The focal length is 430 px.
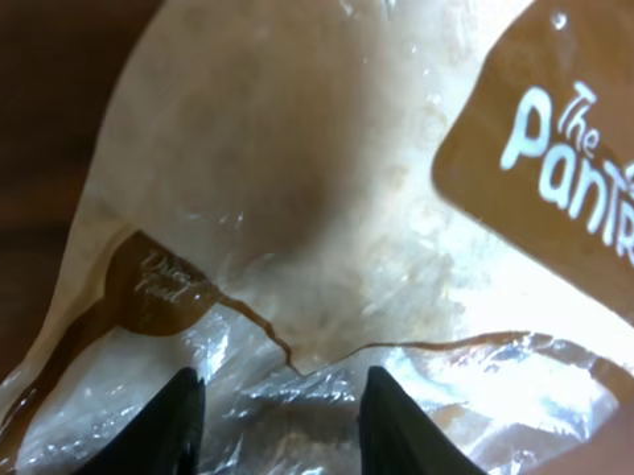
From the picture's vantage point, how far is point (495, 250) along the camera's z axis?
0.328 feet

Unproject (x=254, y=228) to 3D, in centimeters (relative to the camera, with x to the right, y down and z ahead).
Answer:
(-1.2, -0.2, 8.3)

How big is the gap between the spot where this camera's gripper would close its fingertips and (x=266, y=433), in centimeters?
1.7

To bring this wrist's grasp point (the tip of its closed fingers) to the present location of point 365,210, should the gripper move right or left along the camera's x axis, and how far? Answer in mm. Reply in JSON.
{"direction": "right", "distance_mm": 19}

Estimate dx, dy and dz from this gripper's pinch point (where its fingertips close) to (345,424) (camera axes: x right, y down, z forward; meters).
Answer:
(0.017, 0.013, 0.014)

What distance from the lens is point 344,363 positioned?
0.103 m

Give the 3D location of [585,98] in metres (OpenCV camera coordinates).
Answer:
(0.051, -0.026, 0.086)

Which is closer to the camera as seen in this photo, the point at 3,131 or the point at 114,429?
the point at 3,131

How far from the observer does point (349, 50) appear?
0.071 meters

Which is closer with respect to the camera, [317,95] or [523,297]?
[317,95]

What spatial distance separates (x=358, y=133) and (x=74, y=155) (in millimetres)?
51

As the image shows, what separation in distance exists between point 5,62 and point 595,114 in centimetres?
10.7

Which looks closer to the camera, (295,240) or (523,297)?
(295,240)

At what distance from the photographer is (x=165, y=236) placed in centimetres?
7.9

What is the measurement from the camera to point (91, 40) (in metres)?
0.066

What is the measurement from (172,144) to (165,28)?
1.8 centimetres

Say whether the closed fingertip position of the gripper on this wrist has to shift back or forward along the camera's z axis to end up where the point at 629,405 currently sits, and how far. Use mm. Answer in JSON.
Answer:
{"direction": "forward", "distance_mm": 51}

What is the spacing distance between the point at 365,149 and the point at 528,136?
0.107 ft

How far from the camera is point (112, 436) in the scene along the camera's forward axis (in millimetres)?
93

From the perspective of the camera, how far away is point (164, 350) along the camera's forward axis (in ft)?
0.295

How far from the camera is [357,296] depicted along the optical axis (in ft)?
0.316

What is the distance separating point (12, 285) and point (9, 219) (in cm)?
1.5

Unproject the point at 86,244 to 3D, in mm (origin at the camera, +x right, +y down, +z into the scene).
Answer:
(-44, 1, 79)

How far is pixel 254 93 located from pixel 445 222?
0.048 metres

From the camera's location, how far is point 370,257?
0.093 metres
